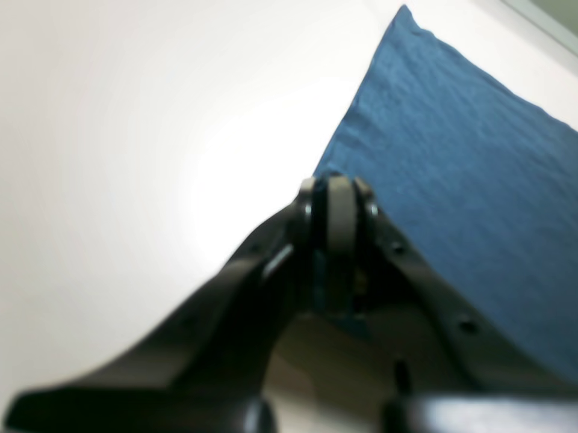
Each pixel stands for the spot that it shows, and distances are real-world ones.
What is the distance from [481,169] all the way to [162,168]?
27.2 centimetres

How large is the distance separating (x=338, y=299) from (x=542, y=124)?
396 millimetres

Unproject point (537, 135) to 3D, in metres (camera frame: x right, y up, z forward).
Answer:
(0.279, 0.092, 0.337)

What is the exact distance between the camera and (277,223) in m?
0.098

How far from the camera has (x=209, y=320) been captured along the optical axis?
0.063m

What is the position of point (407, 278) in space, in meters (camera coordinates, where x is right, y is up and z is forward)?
(0.027, -0.014, 0.073)

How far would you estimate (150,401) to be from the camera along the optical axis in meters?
0.041

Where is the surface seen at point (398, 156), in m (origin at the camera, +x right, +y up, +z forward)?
(0.094, 0.052, 0.271)

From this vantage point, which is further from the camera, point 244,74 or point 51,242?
point 244,74

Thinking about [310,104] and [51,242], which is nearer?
[51,242]

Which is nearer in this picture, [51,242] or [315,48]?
[51,242]

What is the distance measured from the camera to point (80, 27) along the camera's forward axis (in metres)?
0.256

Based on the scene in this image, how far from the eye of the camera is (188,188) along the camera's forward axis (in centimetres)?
21.8

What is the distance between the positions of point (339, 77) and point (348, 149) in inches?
3.25

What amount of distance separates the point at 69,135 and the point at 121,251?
84mm

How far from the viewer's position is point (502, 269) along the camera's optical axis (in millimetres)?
248

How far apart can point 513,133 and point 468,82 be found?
0.249 ft

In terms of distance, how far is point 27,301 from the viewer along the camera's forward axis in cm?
17.2

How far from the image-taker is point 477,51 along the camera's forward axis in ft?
1.254

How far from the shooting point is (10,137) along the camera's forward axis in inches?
8.18

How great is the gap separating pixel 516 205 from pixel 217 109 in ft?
0.902
